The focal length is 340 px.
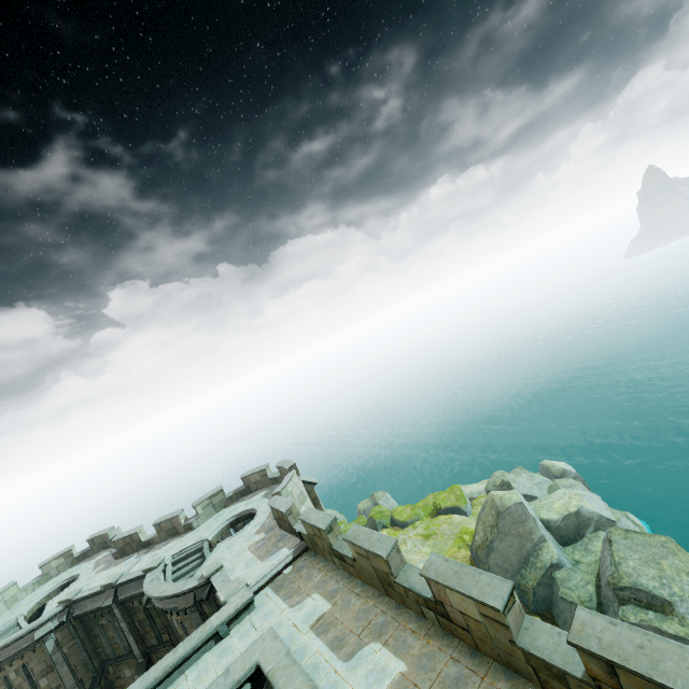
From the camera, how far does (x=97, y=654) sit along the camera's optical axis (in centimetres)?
2170

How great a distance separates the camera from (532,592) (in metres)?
19.8

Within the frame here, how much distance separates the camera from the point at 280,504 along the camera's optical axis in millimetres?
17219

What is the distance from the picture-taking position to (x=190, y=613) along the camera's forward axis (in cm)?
1645

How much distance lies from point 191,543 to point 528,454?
53072mm

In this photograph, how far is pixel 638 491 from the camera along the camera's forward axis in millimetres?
38812

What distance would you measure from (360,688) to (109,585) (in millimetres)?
19680

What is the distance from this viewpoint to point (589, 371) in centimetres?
7938

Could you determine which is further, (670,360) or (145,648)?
(670,360)

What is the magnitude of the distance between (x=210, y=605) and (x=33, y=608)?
60.3 feet

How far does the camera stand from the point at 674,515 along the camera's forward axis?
3534cm

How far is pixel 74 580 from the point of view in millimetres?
26109

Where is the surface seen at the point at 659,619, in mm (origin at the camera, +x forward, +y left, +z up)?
(14656, -13397, -11702)

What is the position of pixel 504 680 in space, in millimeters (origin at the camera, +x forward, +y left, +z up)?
(7375, -3422, -7202)

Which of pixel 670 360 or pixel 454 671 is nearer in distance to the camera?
pixel 454 671

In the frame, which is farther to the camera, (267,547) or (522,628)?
(267,547)

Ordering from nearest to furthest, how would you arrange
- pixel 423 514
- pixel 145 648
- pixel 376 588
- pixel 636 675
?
pixel 636 675 → pixel 376 588 → pixel 145 648 → pixel 423 514

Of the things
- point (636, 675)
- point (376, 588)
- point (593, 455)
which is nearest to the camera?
point (636, 675)

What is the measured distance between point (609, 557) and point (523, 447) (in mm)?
45449

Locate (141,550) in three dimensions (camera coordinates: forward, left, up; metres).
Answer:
(24.67, 14.53, -14.76)

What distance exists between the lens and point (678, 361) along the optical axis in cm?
6862

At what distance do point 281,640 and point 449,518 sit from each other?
70.7ft

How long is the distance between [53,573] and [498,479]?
37980 mm
